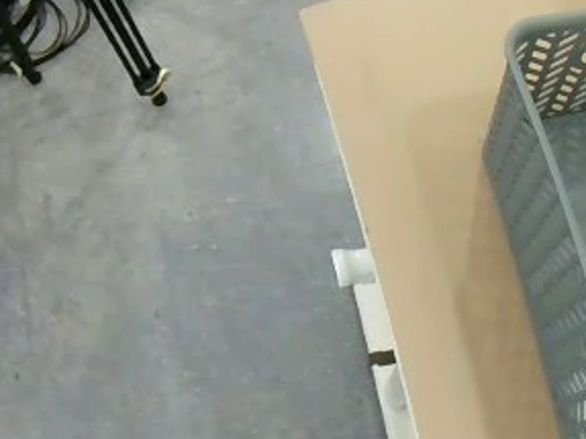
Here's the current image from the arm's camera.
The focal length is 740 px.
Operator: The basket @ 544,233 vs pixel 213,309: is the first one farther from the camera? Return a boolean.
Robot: false
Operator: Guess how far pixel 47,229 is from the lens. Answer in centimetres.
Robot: approx. 144.7 centimetres
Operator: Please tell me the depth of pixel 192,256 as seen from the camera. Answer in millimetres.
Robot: approx. 1410 millimetres
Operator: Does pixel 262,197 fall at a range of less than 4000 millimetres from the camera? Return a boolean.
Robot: true
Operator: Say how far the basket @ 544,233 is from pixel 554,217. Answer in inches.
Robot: approx. 1.0 inches
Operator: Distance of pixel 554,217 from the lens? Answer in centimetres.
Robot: approx. 38.7 centimetres
